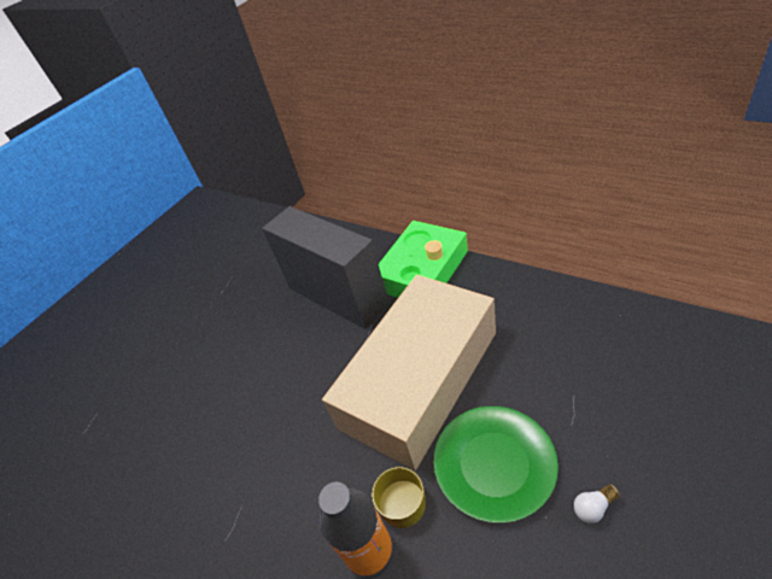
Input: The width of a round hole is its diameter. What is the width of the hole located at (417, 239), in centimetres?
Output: 5 cm
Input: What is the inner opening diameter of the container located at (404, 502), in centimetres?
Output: 6 cm
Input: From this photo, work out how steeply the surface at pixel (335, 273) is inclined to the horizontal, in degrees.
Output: 90°
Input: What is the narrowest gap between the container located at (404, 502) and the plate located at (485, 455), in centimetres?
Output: 2 cm
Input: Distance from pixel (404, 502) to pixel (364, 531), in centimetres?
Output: 14 cm
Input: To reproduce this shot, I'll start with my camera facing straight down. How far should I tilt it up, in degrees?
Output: 45°
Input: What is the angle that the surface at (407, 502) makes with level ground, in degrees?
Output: 0°
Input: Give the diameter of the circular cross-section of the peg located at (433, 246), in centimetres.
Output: 3 cm
